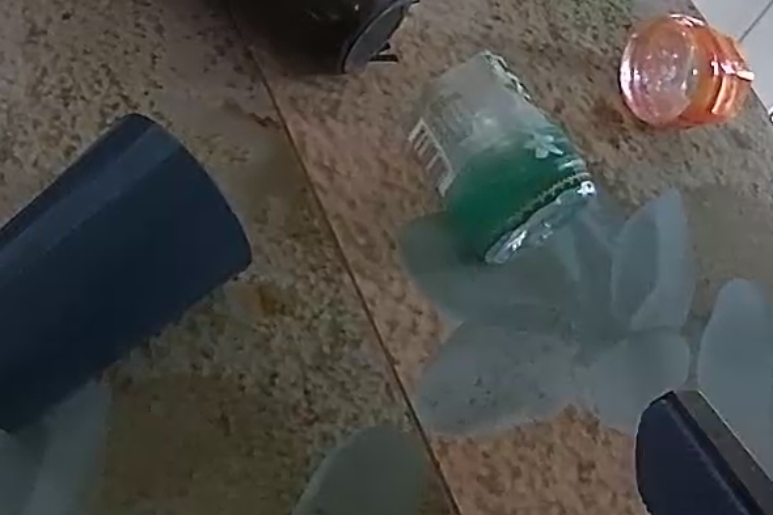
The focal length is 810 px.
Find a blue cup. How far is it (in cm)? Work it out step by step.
Position in the image: (130, 237)
Edges: (27, 205), (133, 346)
Apparent size = sqrt((133 - 27)^2 + (346 - 205)^2) = 176 px
Physical size ≈ 6.3 cm
Distance = focal length * physical size / apparent size = 810 * 6.3 / 176 = 29.0 cm
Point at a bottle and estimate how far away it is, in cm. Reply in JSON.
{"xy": [683, 72], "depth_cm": 39.9}
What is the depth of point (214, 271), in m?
0.290
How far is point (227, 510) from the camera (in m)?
0.286
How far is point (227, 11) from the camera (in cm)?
41.6
